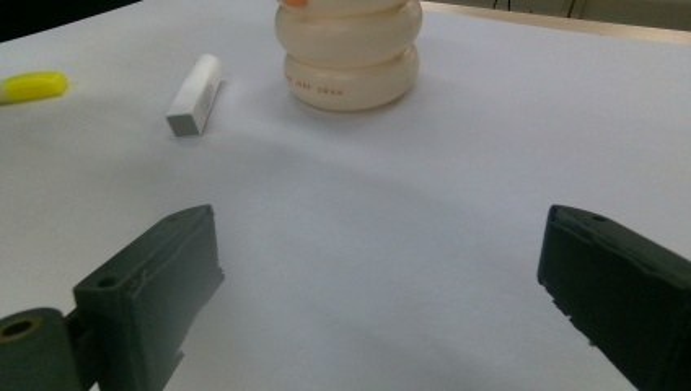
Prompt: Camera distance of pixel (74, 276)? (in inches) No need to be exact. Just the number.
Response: 7

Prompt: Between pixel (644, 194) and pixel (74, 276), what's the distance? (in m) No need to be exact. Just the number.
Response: 0.28

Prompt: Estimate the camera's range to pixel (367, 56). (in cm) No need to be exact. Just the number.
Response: 22

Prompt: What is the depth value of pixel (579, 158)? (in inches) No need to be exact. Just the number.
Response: 8

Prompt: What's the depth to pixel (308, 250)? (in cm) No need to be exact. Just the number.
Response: 17

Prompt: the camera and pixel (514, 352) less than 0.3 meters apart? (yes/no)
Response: yes

